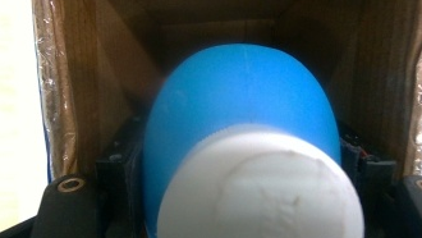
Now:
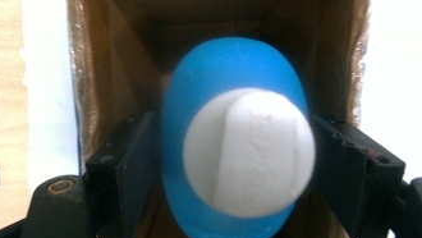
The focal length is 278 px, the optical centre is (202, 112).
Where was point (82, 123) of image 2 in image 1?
[53, 150]
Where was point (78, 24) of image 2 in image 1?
[47, 19]
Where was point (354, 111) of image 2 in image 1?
[419, 138]
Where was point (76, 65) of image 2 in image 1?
[44, 74]
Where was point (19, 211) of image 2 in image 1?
[8, 225]
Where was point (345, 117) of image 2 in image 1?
[406, 144]
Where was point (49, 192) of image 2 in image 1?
on the gripper
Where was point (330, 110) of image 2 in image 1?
[376, 132]
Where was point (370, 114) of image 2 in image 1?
hidden
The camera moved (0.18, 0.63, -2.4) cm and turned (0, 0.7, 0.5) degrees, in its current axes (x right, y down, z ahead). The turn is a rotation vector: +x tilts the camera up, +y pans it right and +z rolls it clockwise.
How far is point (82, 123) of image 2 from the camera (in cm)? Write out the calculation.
In image 1: (53, 150)
Lens distortion: small
Corrected for the turn = (53, 150) rotated by (0, -0.7, -0.5) degrees = (49, 152)
Disparity in x = 49 - 82 = -33 px
Pixels from centre = 49 - 202 = -153 px
Depth = (focal length · move right - pixels from centre · move ahead) / disparity = (278 · 0.18 - (-153) · (-2.4)) / (-33) = (50.04 - 367.2) / (-33) = -317.16 / (-33) = 9.6 cm
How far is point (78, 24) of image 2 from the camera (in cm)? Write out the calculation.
In image 1: (47, 19)
Lens distortion: small
Corrected for the turn = (47, 19) rotated by (0, -0.7, -0.5) degrees = (42, 20)
Disparity in x = 42 - 78 = -36 px
Pixels from centre = 42 - 202 = -160 px
Depth = (focal length · move right - pixels from centre · move ahead) / disparity = (278 · 0.18 - (-160) · (-2.4)) / (-36) = (50.04 - 384) / (-36) = -333.96 / (-36) = 9.3 cm
